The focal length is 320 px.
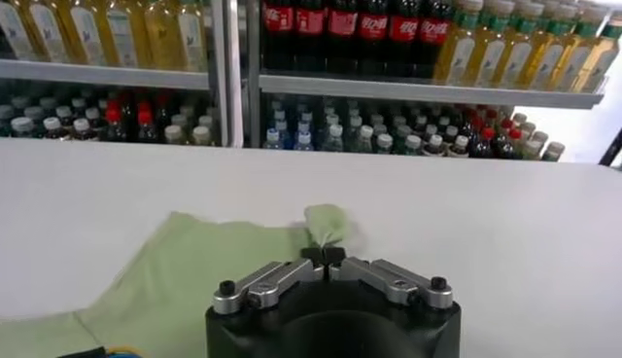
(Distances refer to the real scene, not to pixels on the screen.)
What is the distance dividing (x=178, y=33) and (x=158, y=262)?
2.100 ft

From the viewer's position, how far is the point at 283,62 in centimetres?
74.8

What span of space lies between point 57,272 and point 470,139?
0.931 m

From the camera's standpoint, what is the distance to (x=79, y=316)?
6.77 inches

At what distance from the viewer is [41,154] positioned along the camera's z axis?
289 millimetres

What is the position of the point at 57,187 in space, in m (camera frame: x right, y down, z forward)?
(-0.205, 0.003, 0.255)

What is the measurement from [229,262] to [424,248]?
14.2 cm

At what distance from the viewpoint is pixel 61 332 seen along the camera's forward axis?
0.165m

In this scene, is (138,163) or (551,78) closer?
(138,163)

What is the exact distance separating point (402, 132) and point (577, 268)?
702 millimetres

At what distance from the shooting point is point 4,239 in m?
0.209

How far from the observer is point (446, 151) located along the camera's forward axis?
883 millimetres

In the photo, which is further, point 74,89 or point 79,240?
point 74,89

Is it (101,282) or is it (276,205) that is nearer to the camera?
(101,282)

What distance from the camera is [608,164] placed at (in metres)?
0.809

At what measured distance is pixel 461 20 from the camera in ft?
2.373

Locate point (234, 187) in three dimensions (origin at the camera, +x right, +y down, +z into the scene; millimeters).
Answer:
(-68, 4, 275)
